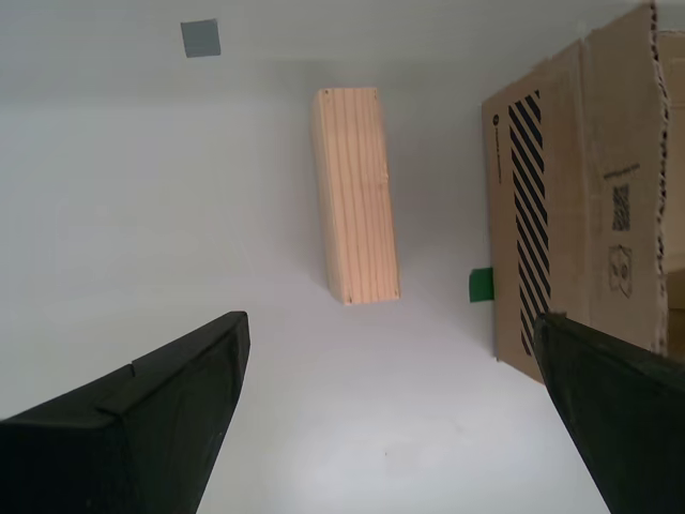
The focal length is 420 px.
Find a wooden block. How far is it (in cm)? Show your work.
Position in the image: (348, 133)
Opposite edges: (344, 89), (365, 302)
Span in pixels = √((365 - 344)² + (302 - 89)²) = 214 px
Actual span ≈ 12.3 cm
Distance from the camera = focal length · actual span / span in pixels = 420 · 12.3 / 214 = 24.1 cm
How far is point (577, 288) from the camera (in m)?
0.228
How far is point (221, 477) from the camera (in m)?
0.297
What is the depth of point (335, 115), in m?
0.239
